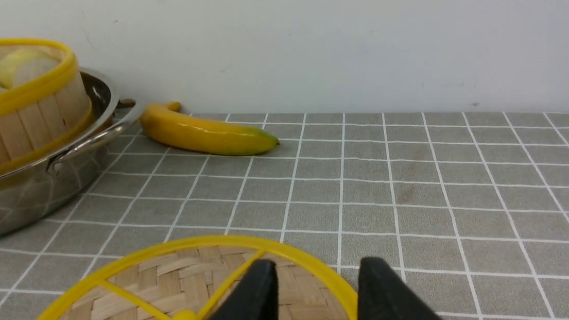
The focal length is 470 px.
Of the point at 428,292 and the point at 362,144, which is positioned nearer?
the point at 428,292

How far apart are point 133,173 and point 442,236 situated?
30.4 cm

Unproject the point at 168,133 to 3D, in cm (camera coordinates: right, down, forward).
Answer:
(-12.4, -2.8, 50.4)

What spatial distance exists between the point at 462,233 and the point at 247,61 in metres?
0.318

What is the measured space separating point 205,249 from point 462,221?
0.209 metres

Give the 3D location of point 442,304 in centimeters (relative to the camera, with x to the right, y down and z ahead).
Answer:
(10.7, 9.8, 31.0)

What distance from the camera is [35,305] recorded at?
0.338 m

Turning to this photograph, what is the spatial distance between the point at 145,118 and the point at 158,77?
0.274ft

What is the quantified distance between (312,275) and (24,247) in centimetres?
24.6

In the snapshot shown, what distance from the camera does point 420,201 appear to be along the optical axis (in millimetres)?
408

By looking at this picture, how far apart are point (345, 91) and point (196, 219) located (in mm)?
255

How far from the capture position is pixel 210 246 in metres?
0.357

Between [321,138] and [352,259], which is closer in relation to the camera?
[352,259]

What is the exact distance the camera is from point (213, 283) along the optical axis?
0.307 m

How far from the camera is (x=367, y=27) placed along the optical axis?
520 millimetres

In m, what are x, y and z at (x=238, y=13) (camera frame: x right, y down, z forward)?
(-0.051, -0.163, 0.528)

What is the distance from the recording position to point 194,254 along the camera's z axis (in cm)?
34.6

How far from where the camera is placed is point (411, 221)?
1.264 ft

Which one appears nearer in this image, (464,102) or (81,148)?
(81,148)

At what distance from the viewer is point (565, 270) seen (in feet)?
1.074

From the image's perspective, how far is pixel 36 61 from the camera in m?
0.454
